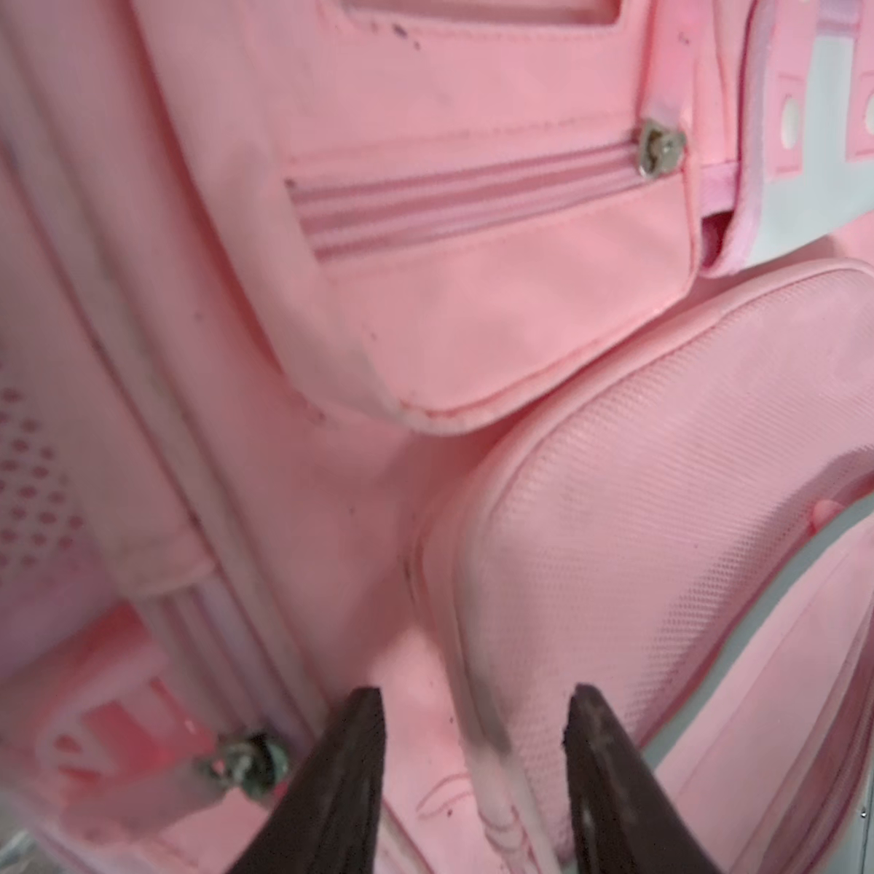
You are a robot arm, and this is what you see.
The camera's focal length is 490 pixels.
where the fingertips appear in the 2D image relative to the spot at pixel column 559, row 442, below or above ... below
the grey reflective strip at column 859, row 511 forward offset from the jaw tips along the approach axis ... 9.8 cm
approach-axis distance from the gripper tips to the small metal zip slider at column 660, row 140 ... 5.9 cm
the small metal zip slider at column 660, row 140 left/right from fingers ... 4.0 cm to the right
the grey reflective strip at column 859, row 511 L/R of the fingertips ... right
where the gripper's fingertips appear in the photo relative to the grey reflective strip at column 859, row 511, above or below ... below
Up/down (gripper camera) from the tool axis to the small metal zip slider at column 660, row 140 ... up
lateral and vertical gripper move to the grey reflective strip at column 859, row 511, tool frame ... 15.3 cm to the right and 2.5 cm down
